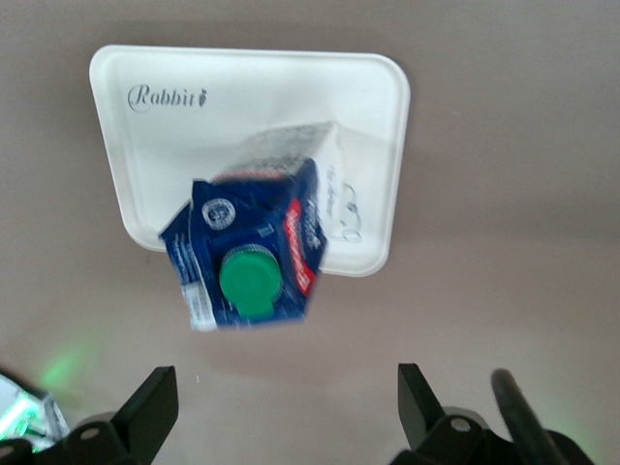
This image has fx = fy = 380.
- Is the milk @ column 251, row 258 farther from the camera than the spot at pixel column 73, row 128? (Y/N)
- N
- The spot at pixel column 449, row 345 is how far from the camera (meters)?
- 0.444 meters
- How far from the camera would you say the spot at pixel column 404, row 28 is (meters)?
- 0.305 meters
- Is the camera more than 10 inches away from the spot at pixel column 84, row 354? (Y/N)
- Y
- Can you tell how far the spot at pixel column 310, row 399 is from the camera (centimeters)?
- 53.7 centimeters
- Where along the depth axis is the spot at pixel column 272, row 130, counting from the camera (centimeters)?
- 36.2 centimeters
